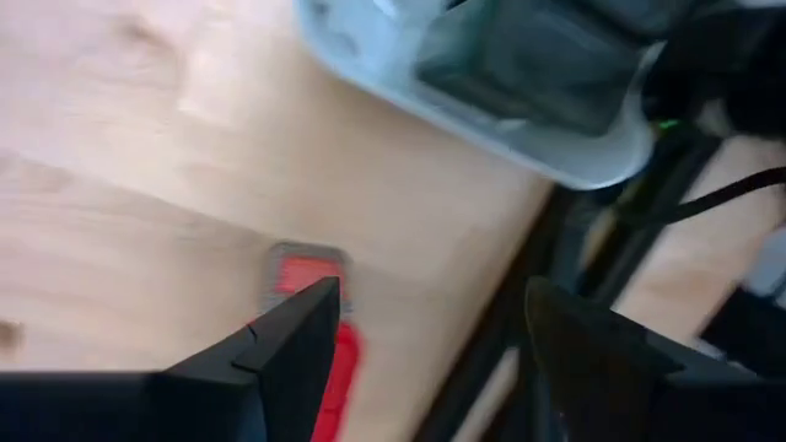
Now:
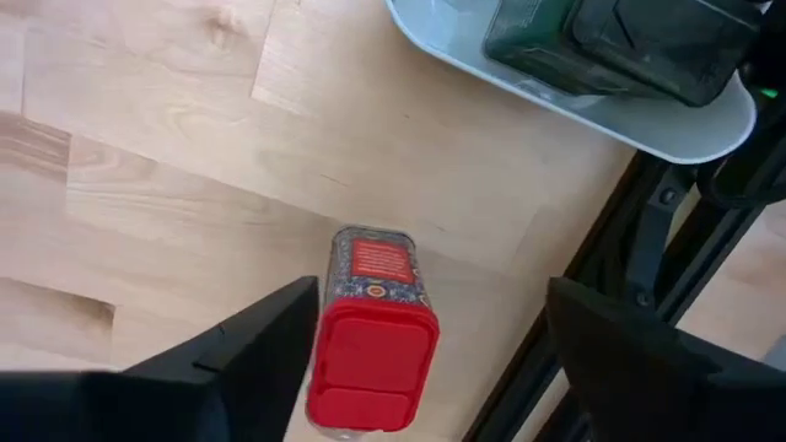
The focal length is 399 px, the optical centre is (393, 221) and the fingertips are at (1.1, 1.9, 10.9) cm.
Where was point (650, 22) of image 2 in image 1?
[546, 63]
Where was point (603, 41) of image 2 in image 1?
[511, 75]
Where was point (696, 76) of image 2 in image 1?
[592, 109]
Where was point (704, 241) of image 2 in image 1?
[617, 257]
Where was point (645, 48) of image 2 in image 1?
[546, 84]
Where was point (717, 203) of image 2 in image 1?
[628, 221]
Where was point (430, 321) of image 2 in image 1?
[354, 337]
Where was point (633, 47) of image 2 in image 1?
[535, 82]
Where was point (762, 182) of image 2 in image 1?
[664, 204]
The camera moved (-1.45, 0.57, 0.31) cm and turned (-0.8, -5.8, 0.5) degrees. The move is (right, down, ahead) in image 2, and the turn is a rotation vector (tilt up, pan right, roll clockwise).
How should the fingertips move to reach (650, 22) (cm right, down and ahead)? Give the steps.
Match in image 1: (546, 63)
Lens distortion: small
Without the rotation = (546, 63) rotated by (0.8, 5.8, -0.5) degrees = (594, 47)
Disparity in x = 594 − 650 = -56 px
Pixels from centre = 594 − 393 = 201 px
Depth = (focal length × move right − pixels from centre × move ahead) / disparity = (399 × (-1.45) − 201 × 0.31) / (-56) = (-578.55 − 62.31) / (-56) = -640.86 / (-56) = 11.4 cm
Right of the camera = (x − centre x) × depth / focal length = (650 − 393) × 11.4 / 399 = 7.3 cm
Down from the camera = (y − centre y) × depth / focal length = (22 − 221) × 11.4 / 399 = -5.7 cm
From the fingertips = (right, down, depth) − fingertips = (7.3, -5.7, 11.4) − (1.1, 1.9, 10.9) = (6.2, -7.6, 0.5) cm
Between the fingers? no
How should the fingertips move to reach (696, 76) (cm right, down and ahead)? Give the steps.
Match in image 1: (592, 109)
Lens distortion: small
Without the rotation = (592, 109) rotated by (0.8, 5.8, -0.5) degrees = (645, 94)
Disparity in x = 645 − 696 = -51 px
Pixels from centre = 645 − 393 = 252 px
Depth = (focal length × move right − pixels from centre × move ahead) / disparity = (399 × (-1.45) − 252 × 0.31) / (-51) = (-578.55 − 78.12) / (-51) = -656.67 / (-51) = 12.9 cm
Right of the camera ≈ 10.0 cm
Down from the camera ≈ -4.7 cm
From the fingertips = (right, down, depth) − fingertips = (10.0, -4.7, 12.9) − (1.1, 1.9, 10.9) = (8.9, -6.6, 2.0) cm
Between the fingers? no
